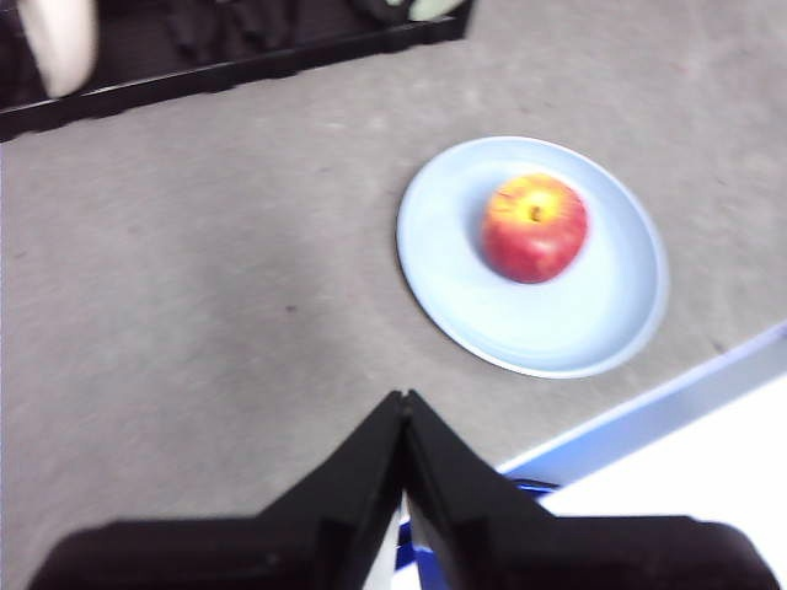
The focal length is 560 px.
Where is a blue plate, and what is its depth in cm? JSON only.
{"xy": [583, 322], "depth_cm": 40.6}
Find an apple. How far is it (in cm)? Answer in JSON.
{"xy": [534, 230], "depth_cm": 37.8}
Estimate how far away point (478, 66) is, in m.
0.51
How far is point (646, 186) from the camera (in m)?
0.48
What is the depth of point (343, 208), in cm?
42.3
